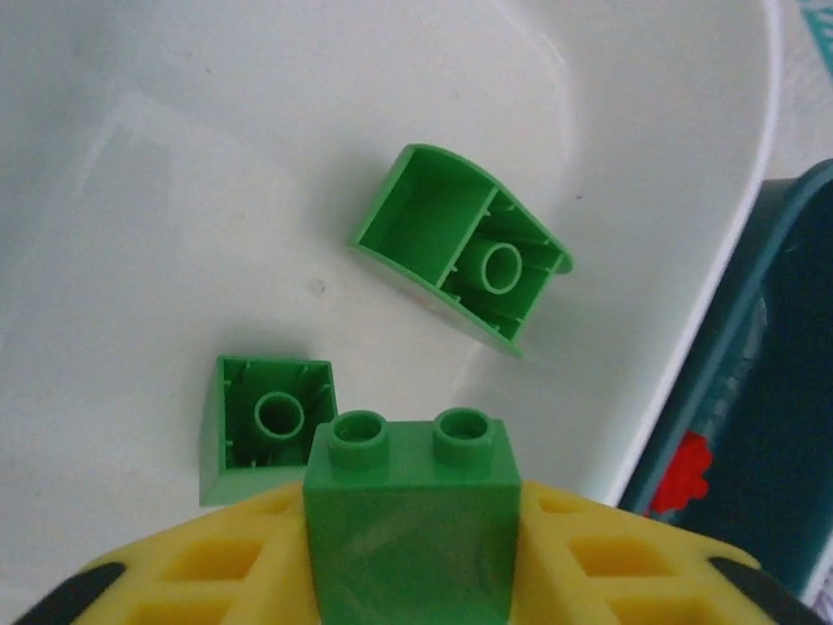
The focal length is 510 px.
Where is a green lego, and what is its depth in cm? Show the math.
Location: (411, 521)
Opposite edges: (306, 516), (518, 516)
Span in pixels = 518 - 306 = 212 px
Actual span: about 3.1 cm
Depth = focal length * actual span / span in pixels = 510 * 3.1 / 212 = 7.5 cm
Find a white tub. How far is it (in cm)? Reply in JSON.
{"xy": [142, 169], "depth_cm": 11.9}
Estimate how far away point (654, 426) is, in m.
0.151
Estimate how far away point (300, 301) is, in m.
0.147
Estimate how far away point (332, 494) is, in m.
0.072
